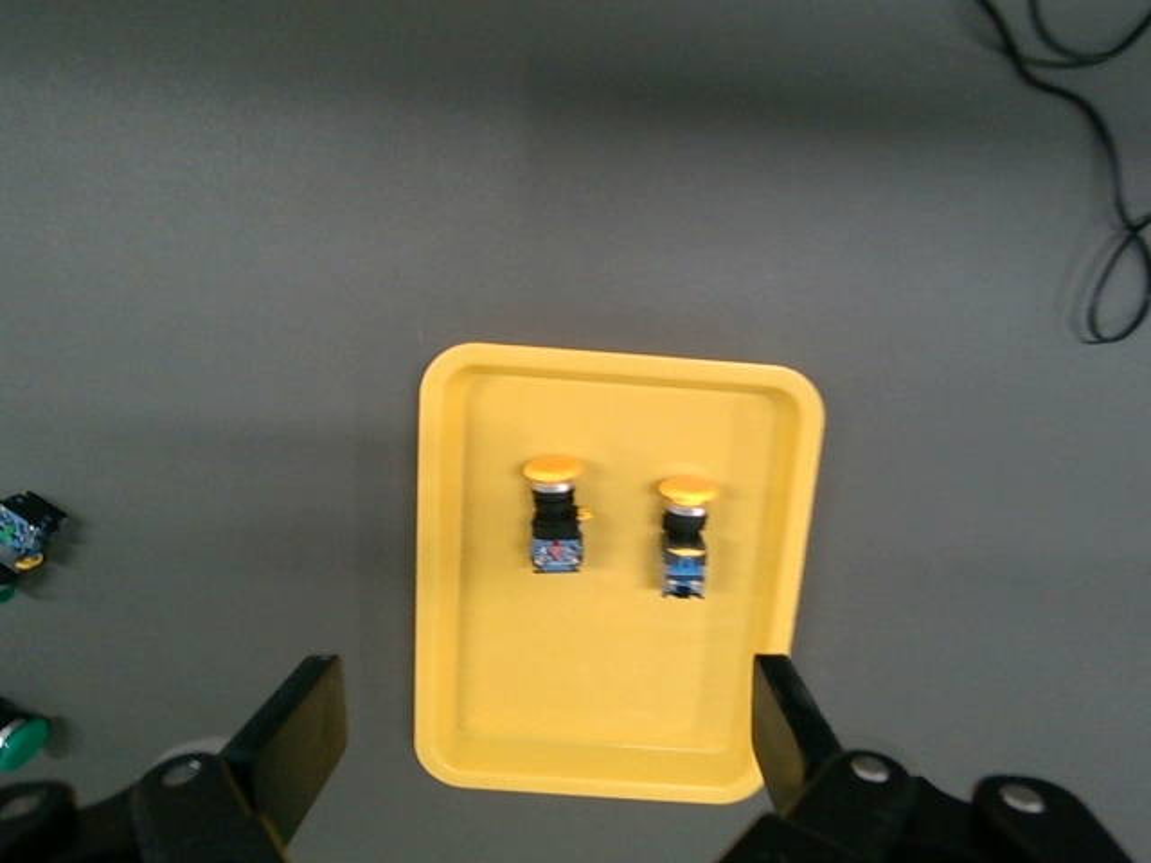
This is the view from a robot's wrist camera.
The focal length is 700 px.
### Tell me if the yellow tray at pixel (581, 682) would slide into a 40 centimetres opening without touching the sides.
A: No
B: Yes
B

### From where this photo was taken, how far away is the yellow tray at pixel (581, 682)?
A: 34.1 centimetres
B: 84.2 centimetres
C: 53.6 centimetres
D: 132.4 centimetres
C

